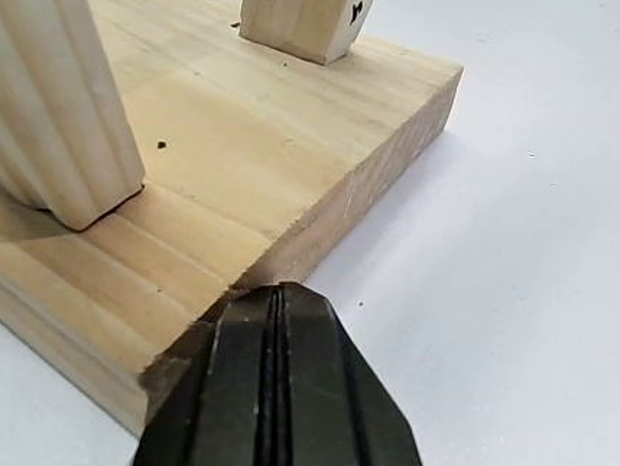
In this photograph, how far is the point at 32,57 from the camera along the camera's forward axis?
0.075m

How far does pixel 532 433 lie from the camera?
9.9cm

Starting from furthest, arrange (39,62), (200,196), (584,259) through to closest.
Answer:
(584,259) > (200,196) > (39,62)

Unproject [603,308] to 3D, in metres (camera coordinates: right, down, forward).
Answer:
(0.078, 0.021, 0.125)

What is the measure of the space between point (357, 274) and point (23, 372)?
92 mm

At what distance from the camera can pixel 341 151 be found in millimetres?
125

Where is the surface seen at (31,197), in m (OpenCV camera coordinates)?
(-0.063, -0.008, 0.095)

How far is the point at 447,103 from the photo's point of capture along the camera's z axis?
17.8cm

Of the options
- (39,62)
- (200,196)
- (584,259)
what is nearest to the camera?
(39,62)

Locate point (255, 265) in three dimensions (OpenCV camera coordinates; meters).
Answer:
(-0.012, 0.007, 0.094)

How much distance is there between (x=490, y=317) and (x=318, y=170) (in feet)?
0.195

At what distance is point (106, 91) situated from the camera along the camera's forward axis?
88 millimetres

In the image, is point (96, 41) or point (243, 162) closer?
point (96, 41)

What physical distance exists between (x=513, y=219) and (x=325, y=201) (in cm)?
7.1

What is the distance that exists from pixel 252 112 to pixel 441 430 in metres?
0.101

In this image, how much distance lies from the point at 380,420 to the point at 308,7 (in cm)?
14.1

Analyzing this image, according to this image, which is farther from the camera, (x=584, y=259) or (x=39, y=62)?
(x=584, y=259)

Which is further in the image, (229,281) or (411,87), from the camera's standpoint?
(411,87)

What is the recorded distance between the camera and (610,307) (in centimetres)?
12.6

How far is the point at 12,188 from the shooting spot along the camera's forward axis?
9.8cm

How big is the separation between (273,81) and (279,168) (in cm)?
4.9

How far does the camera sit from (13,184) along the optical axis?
9.6 centimetres

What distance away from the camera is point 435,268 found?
0.133 metres
